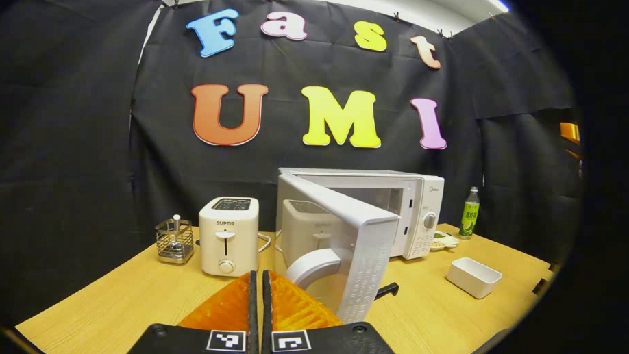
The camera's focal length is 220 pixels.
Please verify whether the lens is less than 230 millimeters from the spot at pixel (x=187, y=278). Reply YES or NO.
NO
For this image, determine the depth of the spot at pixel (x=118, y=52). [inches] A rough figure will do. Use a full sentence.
The spot at pixel (x=118, y=52) lies at roughly 17 inches from the camera.
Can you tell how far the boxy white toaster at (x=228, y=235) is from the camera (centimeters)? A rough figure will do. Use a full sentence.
From the lens, the boxy white toaster at (x=228, y=235) is about 35 centimeters away.
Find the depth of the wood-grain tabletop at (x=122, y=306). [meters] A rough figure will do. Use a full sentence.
The wood-grain tabletop at (x=122, y=306) has a depth from the camera of 0.18 meters.
